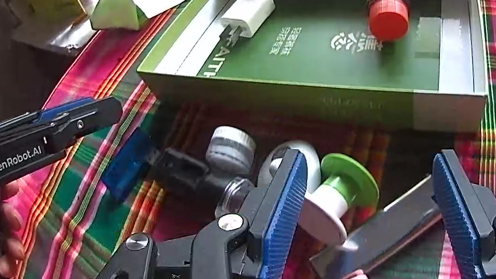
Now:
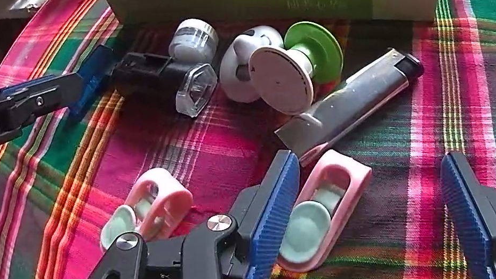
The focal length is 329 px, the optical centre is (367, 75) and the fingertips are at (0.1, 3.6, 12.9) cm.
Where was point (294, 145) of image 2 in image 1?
[326, 274]
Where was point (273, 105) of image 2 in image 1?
[308, 232]
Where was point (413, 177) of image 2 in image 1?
out of view
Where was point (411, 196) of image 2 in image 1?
out of view
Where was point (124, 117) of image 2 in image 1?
[166, 210]
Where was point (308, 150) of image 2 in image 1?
[339, 278]
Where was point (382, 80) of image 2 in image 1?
[416, 212]
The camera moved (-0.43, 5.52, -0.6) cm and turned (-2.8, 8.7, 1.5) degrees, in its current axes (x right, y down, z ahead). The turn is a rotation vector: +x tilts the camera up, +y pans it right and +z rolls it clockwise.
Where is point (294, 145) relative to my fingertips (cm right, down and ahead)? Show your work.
Match in image 1: (326, 274)
Lens distortion: too large to triangulate
Estimated depth: about 13.4 cm
Right of the camera: about -3.1 cm
Down from the camera: about 3.0 cm
From the fingertips = (right, down, depth) - fingertips = (-3.1, 3.0, 13.4) - (0.1, 3.6, 12.9) = (-3.2, -0.6, 0.5) cm
Between the fingers? maybe
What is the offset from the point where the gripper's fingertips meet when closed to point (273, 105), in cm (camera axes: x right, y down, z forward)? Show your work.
Match in image 1: (308, 232)
Lens distortion: too large to triangulate
Estimated depth: about 14.7 cm
Right of the camera = (x - centre x) * depth / focal length = (273 - 367) * 14.7 / 329 = -4.2 cm
Down from the camera = (y - centre y) * depth / focal length = (105 - 75) * 14.7 / 329 = 1.3 cm
From the fingertips = (right, down, depth) - fingertips = (-4.2, 1.3, 14.7) - (0.1, 3.6, 12.9) = (-4.3, -2.3, 1.8) cm
Between the fingers? no
